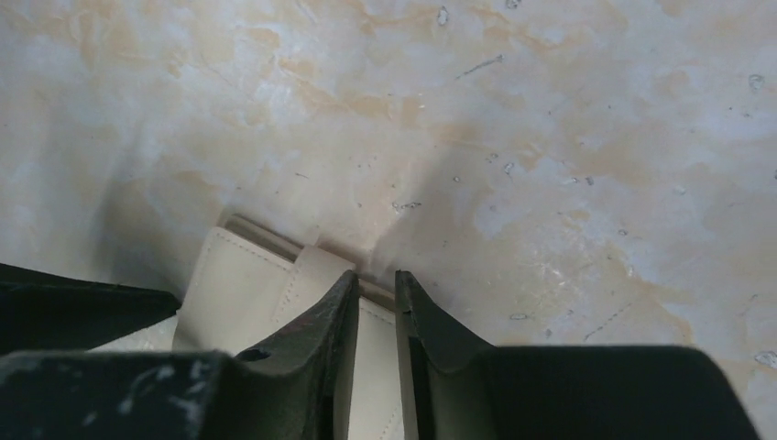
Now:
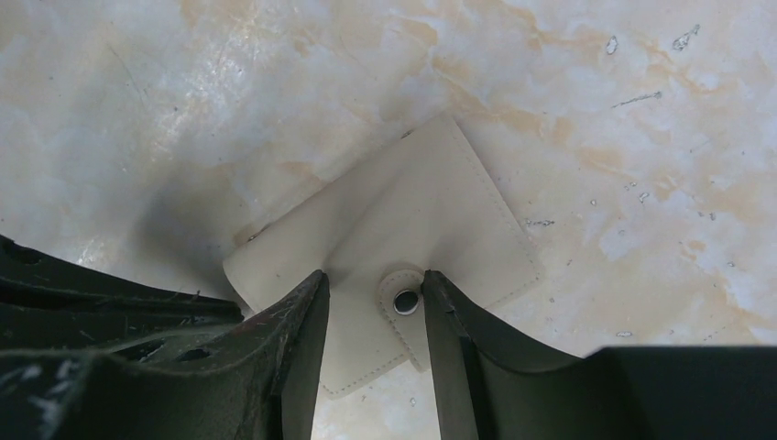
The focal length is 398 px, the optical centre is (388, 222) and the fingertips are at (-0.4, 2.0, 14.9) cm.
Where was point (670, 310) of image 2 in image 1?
[564, 288]
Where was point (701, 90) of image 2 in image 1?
[547, 46]
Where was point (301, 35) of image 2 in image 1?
[172, 58]
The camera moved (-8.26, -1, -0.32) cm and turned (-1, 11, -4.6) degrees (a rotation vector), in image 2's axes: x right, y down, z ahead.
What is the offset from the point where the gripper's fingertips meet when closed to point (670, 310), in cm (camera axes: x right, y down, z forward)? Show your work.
Match in image 1: (564, 288)
Lens distortion: small
Corrected for the turn = (564, 288) rotated by (1, -11, 4.6) degrees = (473, 287)
Shift in x = 473 - 670 = -197 px
Pixels from centre = 473 - 388 = 85 px
Depth = (focal length * move right - pixels from centre * move ahead) / shift = (398 * (-8.26) - 85 * (-0.32)) / (-197) = (-3287.48 - (-27.2)) / (-197) = -3260.28 / (-197) = 16.5 cm
Right of the camera = (x - centre x) * depth / focal length = (670 - 388) * 16.5 / 398 = 11.7 cm
Down from the camera = (y - centre y) * depth / focal length = (310 - 222) * 16.5 / 398 = 3.6 cm
Offset = (right, down, depth) - fingertips = (11.7, 3.6, 16.5) - (-0.4, 2.0, 14.9) = (12.1, 1.6, 1.6) cm
Between the fingers? no
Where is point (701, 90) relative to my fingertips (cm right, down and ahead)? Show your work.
Match in image 1: (547, 46)
Lens distortion: small
Corrected for the turn = (547, 46) rotated by (1, -11, 4.6) degrees = (478, 58)
Shift in x = 478 - 701 = -223 px
Pixels from centre = 478 - 388 = 90 px
Depth = (focal length * move right - pixels from centre * move ahead) / shift = (398 * (-8.26) - 90 * (-0.32)) / (-223) = (-3287.48 - (-28.8)) / (-223) = -3258.68 / (-223) = 14.6 cm
Right of the camera ~ 11.7 cm
Down from the camera ~ -4.9 cm
Offset = (right, down, depth) - fingertips = (11.7, -4.9, 14.6) - (-0.4, 2.0, 14.9) = (12.1, -6.9, -0.3) cm
Between the fingers? no
